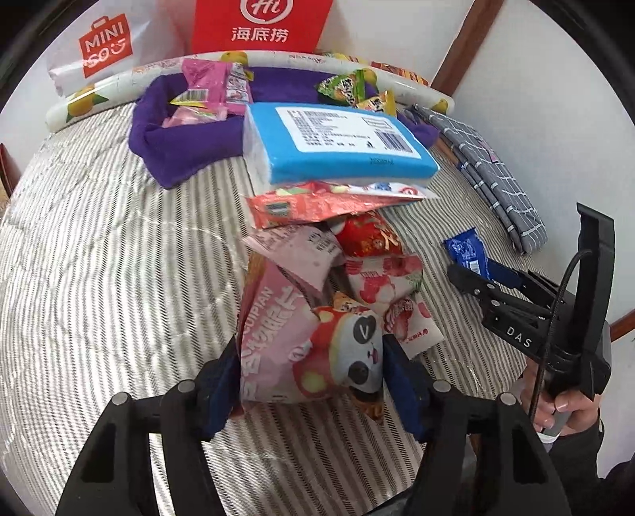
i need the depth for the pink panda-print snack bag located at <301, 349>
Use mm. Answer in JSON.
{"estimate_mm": 92}
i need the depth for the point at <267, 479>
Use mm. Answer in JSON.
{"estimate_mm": 99}
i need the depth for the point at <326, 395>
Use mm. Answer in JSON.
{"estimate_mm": 96}
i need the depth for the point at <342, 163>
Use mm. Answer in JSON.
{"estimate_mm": 148}
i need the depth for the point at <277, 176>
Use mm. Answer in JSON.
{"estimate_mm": 137}
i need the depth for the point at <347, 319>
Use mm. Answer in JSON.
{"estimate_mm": 97}
